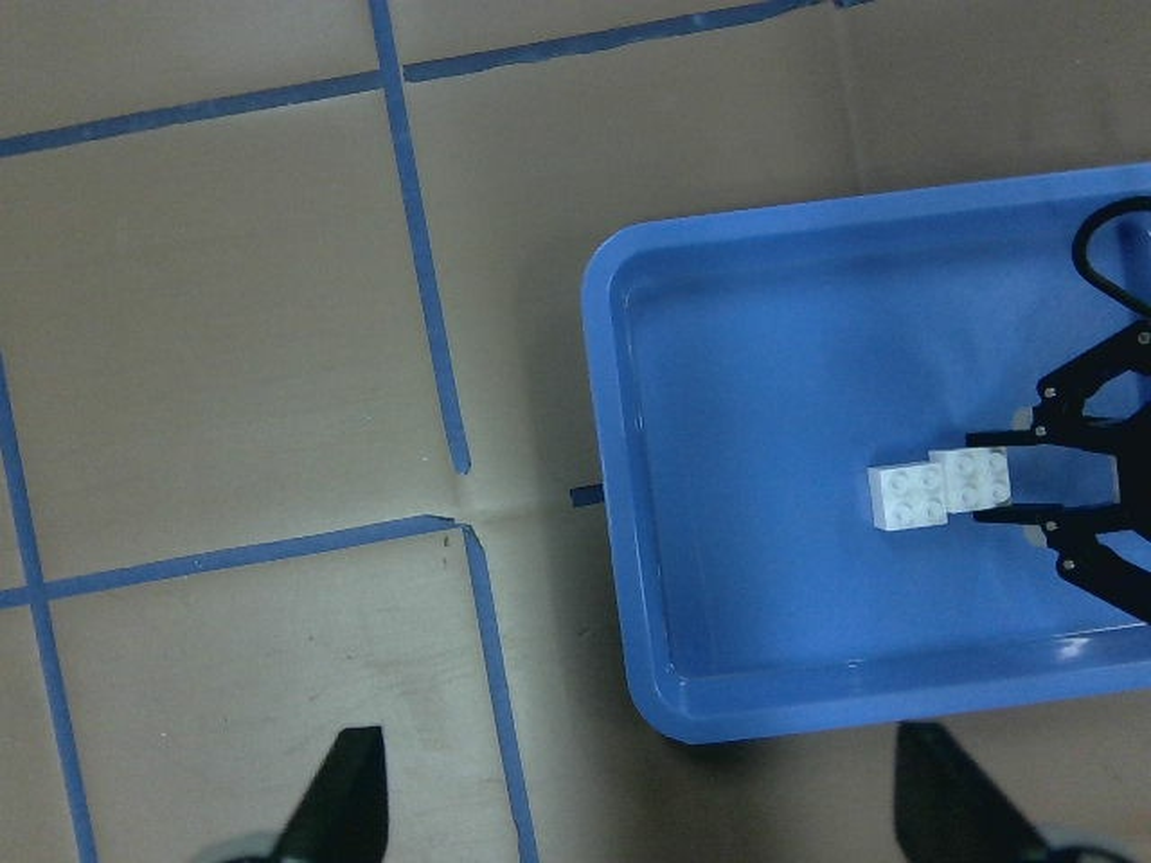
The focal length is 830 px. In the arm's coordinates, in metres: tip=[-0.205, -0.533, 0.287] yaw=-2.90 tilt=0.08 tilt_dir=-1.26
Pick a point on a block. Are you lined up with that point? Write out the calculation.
Block: at (905, 489)
Going straight down, the gripper lands at: (608, 536)
Offset right in the picture ≈ 0.154 m
Offset up in the picture ≈ 0.022 m
Picture right, in the arm's axes = (cos(yaw), sin(yaw)) = (cos(-2.90), sin(-2.90)) = (-0.971, -0.239)
Picture up, in the arm's axes = (-sin(yaw), cos(yaw)) = (0.239, -0.971)
Move = offset right · picture right + offset up · picture up = 0.154 · (-0.971, -0.239) + 0.022 · (0.239, -0.971) = (-0.144, -0.058) m
Goal = tip + move = (-0.205, -0.533) + (-0.144, -0.058) = (-0.349, -0.591) m
Length of the move = √((-0.144)² + (-0.058)²) = 0.155 m
Lined up (within 0.02 m)? 0.155 ≥ 0.02, so no
